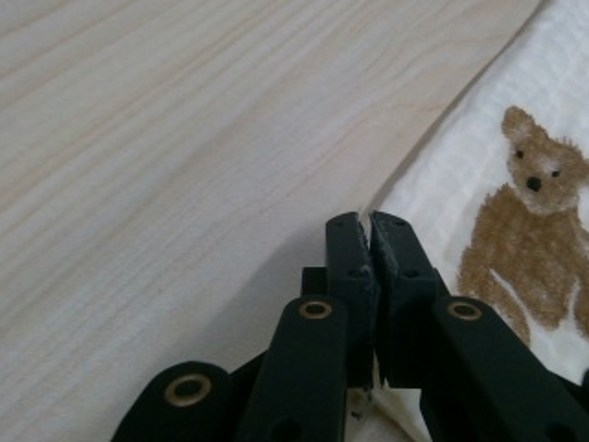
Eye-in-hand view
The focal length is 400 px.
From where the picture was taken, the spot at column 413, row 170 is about 13 cm away.
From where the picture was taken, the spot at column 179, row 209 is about 12 cm away.
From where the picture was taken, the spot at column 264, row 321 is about 11 cm away.
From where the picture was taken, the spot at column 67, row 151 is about 13 cm away.
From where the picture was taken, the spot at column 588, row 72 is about 14 cm away.
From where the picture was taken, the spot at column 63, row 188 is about 12 cm away.
